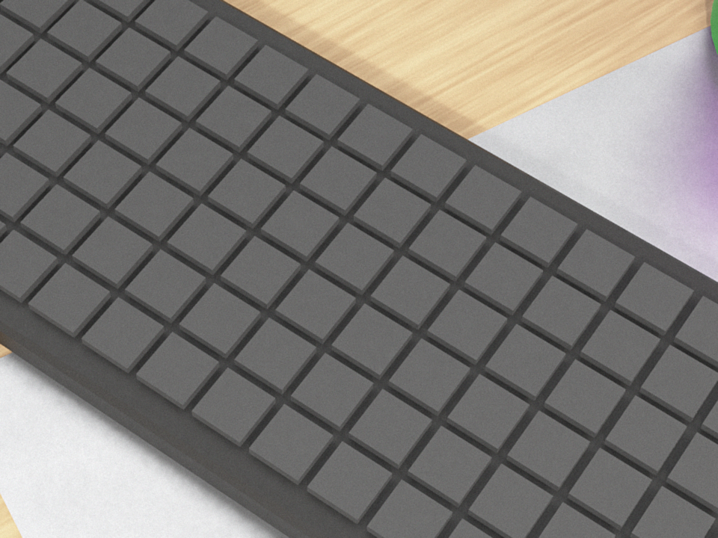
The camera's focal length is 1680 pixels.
From the viewpoint of this shot, is point (604, 455) under 1000 millimetres away?
A: No
B: Yes
Answer: B
Checking: how far is point (253, 418) from my camera right now?
A: 450 millimetres
B: 243 millimetres
Answer: A
Point (180, 285) to point (359, 521), how far?
A: 152 millimetres
B: 85 millimetres
Answer: B
how far away is point (604, 455) from point (577, 445)
Give it in mm.
Answer: 8 millimetres
